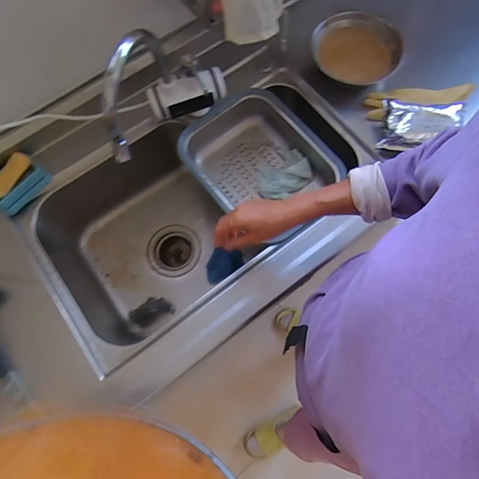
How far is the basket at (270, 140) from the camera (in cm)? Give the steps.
Edges: (240, 91), (319, 186)
Real size ≈ 29.3 cm
Size in the image = sqrt((319 - 240)^2 + (186 - 91)^2) = 124 px
Focal length ≈ 340 px
Distance from the camera = focal length * real size / size in the image = 340 * 29.3 / 124 = 80.3 cm
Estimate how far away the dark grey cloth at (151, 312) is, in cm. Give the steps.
Edges: (130, 321), (169, 301)
Real size ≈ 10.6 cm
Size in the image = sqrt((169 - 130)^2 + (321 - 301)^2) = 44 px
Distance from the camera = focal length * real size / size in the image = 340 * 10.6 / 44 = 81.9 cm
